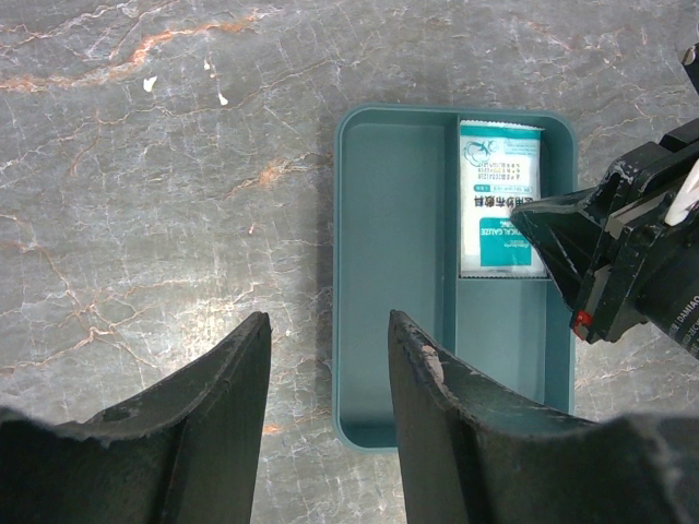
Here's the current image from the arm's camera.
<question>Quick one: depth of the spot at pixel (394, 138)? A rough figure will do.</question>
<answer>Approximately 32 cm</answer>
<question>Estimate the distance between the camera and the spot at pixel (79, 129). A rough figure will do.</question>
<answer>Approximately 29 cm</answer>
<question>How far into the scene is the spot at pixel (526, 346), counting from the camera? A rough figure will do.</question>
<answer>Approximately 33 cm</answer>
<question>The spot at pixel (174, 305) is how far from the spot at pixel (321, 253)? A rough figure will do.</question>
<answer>Approximately 10 cm</answer>
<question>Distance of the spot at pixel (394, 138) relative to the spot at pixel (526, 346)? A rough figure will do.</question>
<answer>Approximately 17 cm</answer>
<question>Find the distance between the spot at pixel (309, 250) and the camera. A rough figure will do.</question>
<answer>Approximately 31 cm</answer>
